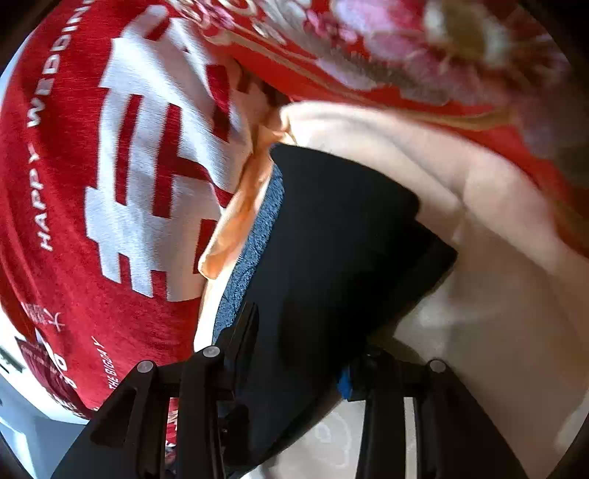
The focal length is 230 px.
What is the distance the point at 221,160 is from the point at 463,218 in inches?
7.30

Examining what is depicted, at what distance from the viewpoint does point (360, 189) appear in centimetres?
9.8

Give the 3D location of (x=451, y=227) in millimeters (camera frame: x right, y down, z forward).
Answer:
(69, -9, 81)

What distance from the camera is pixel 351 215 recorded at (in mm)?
100

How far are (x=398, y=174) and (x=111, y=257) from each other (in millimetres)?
309

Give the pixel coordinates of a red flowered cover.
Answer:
(423, 55)

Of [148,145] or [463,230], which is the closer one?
[463,230]

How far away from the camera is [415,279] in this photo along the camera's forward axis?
0.288 feet

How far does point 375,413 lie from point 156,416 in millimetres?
68

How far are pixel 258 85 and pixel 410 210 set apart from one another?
0.17 m

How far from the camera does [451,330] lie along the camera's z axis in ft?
0.25

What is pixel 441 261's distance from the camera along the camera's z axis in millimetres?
80

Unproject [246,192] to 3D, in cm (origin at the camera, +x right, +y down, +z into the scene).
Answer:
(-4.1, -5.1, 19.8)

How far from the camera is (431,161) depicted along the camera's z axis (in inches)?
3.45

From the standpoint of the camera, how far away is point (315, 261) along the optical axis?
112 millimetres

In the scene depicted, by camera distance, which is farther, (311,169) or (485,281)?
(311,169)

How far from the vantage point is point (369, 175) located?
97 mm

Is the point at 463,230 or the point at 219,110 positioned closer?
the point at 463,230
